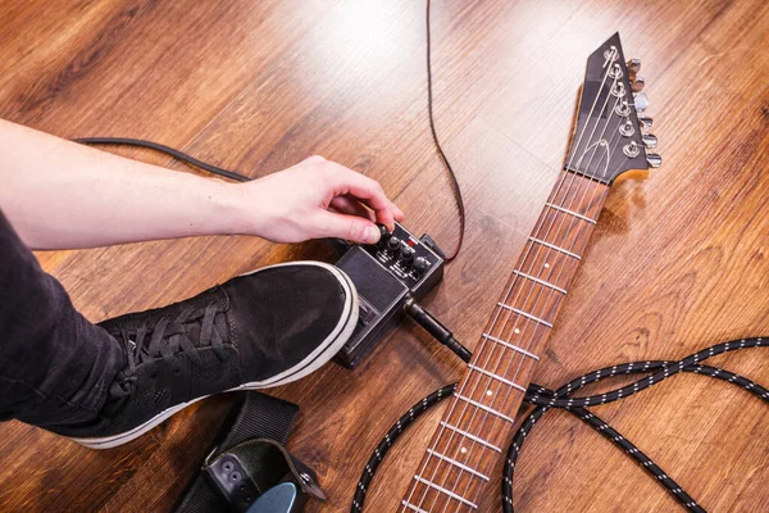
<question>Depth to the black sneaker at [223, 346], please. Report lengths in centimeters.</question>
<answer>88.7 centimeters.</answer>
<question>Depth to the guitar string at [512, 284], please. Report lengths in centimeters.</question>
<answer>88.9 centimeters.</answer>
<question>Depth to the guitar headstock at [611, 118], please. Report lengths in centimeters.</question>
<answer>92.3 centimeters.</answer>
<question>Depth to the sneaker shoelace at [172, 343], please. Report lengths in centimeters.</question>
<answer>88.3 centimeters.</answer>
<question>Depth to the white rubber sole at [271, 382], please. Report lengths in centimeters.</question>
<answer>92.2 centimeters.</answer>
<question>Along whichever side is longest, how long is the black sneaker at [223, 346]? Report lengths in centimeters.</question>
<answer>Around 29.0 centimeters, longest side.</answer>
